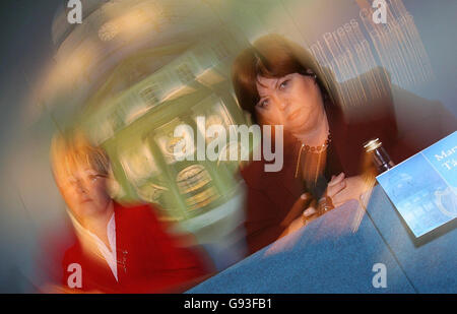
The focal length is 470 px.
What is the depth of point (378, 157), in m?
2.141
